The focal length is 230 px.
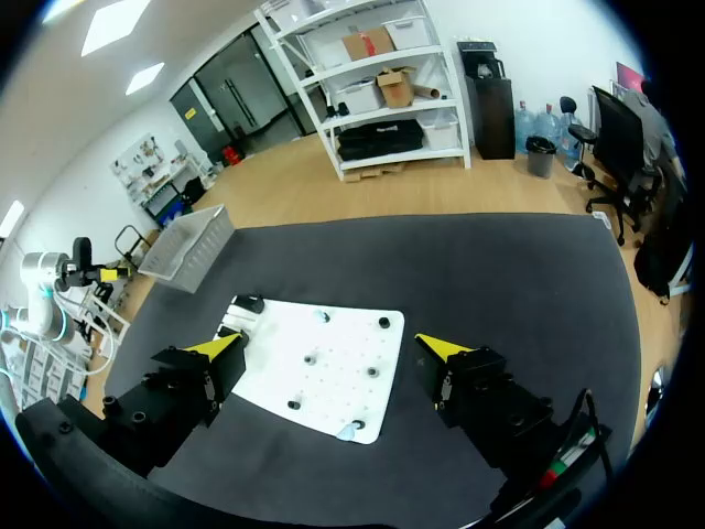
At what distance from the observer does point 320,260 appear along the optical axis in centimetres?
38.8

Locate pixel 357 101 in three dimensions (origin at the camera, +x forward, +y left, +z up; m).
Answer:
(1.423, -0.144, 1.131)

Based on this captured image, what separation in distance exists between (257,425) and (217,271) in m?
0.367

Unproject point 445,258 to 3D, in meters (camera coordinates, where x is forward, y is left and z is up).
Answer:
(0.298, -0.149, -0.001)

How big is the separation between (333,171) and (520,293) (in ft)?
7.325

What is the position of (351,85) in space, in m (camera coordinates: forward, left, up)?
(1.332, -0.102, 1.226)

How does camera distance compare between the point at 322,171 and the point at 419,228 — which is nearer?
the point at 419,228

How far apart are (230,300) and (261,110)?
13.035 feet

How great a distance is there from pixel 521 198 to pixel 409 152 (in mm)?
966

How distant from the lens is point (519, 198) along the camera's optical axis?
117.4cm

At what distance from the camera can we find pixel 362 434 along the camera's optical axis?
18.9 cm

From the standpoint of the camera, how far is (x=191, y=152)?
12.120ft

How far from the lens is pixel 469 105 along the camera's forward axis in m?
1.473

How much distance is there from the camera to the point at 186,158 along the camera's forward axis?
349.4 centimetres

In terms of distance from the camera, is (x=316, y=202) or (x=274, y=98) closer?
(x=316, y=202)

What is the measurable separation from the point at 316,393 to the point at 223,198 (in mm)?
3378

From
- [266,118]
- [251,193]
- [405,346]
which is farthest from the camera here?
[266,118]

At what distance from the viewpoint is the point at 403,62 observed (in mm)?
1326

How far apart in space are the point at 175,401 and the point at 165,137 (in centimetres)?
506.2

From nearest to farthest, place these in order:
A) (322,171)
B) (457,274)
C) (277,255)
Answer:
(457,274), (277,255), (322,171)

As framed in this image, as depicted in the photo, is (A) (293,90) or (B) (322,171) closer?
(B) (322,171)

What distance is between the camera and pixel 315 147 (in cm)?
293.2

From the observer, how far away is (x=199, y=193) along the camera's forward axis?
12.120 feet
